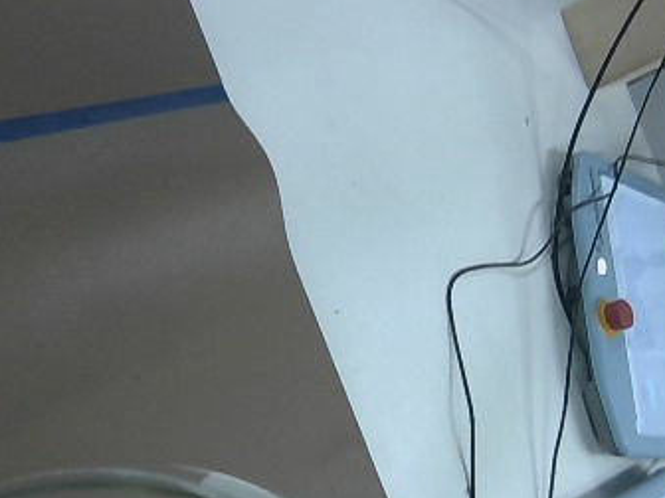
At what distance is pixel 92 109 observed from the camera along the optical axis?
43.8 centimetres

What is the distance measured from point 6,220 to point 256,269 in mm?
129

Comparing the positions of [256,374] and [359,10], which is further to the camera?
[359,10]

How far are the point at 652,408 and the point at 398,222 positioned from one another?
328mm

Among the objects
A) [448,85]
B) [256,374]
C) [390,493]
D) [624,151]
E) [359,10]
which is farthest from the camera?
[624,151]

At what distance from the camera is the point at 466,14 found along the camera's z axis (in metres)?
0.876

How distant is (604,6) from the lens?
976mm

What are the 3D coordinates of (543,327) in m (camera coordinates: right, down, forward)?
(0.190, 0.070, 0.818)

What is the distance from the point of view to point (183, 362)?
43.0 centimetres

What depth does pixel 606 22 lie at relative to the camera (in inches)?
38.51

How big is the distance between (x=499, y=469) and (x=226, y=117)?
0.387m

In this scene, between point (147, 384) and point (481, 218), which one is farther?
point (481, 218)

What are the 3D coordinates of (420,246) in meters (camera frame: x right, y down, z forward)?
(0.071, -0.002, 0.735)

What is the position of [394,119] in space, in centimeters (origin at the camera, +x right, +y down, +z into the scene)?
(5.1, -10.6, 76.0)

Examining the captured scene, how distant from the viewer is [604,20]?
0.979 metres

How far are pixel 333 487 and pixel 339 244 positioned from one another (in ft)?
0.787

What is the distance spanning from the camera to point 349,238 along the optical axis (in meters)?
0.683

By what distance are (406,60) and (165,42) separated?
0.350 meters

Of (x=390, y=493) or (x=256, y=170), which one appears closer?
(x=256, y=170)

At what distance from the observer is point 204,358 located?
0.439m

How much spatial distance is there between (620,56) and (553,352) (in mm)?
356

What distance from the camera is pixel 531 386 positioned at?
0.783m

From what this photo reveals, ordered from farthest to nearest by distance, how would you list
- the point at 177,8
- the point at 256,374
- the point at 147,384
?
the point at 177,8 > the point at 256,374 > the point at 147,384
